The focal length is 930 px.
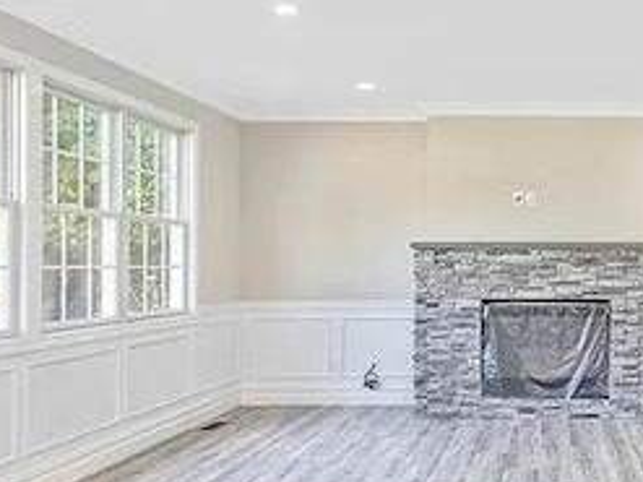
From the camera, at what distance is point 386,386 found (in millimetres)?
8342

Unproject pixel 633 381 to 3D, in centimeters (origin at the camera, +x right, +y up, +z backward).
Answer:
(261, -118, -746)

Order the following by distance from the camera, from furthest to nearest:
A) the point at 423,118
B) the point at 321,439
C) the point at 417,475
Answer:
the point at 423,118 → the point at 321,439 → the point at 417,475

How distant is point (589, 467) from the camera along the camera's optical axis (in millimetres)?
5681

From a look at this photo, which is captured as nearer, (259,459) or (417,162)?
(259,459)

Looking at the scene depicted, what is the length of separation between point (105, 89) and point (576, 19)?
3.09 m

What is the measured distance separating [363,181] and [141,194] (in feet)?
6.92

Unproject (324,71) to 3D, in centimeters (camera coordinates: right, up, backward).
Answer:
(5, 119, -674)

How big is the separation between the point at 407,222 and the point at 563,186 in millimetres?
1471

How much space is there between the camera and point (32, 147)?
5553mm

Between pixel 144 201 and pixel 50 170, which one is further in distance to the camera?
pixel 144 201

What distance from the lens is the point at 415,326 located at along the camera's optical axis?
7980 millimetres

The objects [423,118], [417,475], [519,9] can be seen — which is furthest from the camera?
[423,118]

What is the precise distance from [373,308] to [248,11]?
375cm

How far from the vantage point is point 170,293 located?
7613mm

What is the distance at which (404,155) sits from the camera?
27.6 ft

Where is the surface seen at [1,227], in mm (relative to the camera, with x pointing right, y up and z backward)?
(-1660, 62, -5437)

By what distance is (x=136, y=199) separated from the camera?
278 inches

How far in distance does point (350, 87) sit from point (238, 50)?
1326 millimetres

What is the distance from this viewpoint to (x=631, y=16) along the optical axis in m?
4.81

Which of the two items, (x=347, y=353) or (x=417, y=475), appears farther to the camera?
(x=347, y=353)

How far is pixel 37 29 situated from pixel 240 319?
3.57 meters

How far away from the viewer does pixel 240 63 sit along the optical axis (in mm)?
6621
